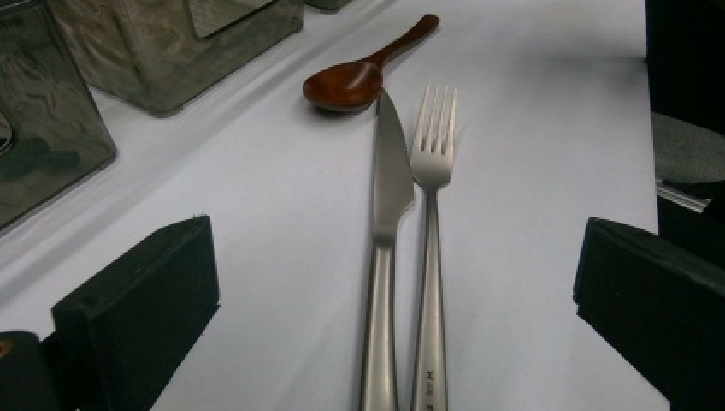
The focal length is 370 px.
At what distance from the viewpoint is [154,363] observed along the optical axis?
63 millimetres

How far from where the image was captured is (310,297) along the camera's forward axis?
151 millimetres

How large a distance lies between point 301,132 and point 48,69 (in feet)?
0.38

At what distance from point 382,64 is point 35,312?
230 millimetres

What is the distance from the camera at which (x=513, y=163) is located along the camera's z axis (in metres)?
0.22

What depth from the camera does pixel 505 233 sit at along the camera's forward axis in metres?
0.18

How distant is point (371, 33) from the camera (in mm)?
307

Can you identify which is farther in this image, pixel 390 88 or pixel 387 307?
pixel 390 88

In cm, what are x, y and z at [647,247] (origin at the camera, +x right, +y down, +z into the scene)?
(5.4, 0.8, 7.0)

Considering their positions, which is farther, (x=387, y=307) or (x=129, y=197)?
(x=129, y=197)

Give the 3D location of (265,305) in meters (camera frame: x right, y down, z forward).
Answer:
(-0.038, 0.039, 0.147)

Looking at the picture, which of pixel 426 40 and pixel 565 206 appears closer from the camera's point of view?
pixel 565 206

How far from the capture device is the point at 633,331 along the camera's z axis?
0.07 metres

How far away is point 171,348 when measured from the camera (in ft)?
0.22

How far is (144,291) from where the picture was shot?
0.197 feet

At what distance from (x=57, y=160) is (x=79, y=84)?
0.113ft

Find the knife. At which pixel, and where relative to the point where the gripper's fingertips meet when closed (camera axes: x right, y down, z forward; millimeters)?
(387,257), offset (1, 15, 48)

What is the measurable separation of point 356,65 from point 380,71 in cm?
1.8
